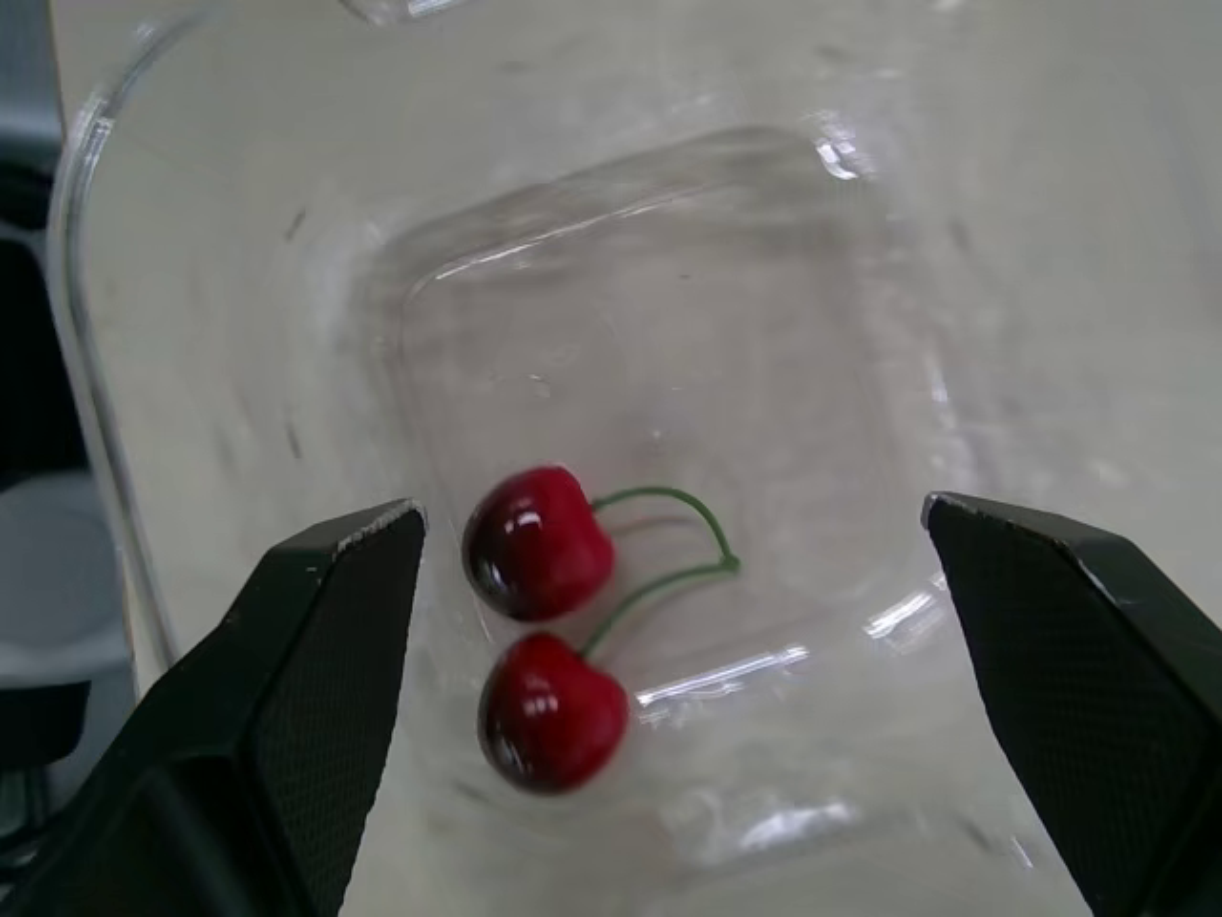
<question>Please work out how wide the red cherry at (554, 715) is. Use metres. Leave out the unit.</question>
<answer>0.031</answer>
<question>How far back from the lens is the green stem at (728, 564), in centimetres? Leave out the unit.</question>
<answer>17.4</answer>
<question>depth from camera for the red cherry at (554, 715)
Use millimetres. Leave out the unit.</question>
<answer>155</answer>
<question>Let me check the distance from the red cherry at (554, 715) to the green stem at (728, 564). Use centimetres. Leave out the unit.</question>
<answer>5.2</answer>
